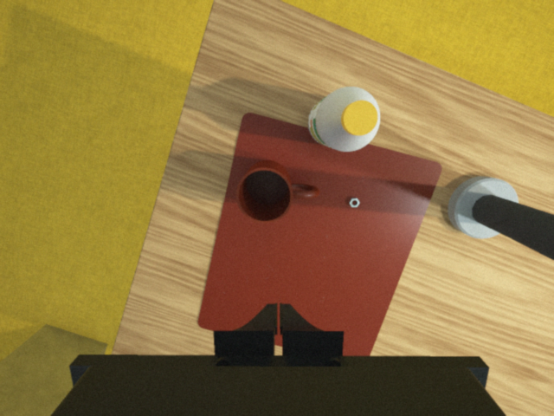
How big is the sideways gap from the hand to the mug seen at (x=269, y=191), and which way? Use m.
Left 0.014 m.
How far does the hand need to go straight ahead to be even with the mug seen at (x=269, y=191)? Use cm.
31.9 cm.
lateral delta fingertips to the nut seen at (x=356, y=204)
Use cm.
Right 11.5 cm.
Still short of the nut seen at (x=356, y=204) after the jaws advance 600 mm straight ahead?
No.
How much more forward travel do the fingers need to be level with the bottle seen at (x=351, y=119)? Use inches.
6.0 in.
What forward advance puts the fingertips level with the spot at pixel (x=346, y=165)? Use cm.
32.2 cm.
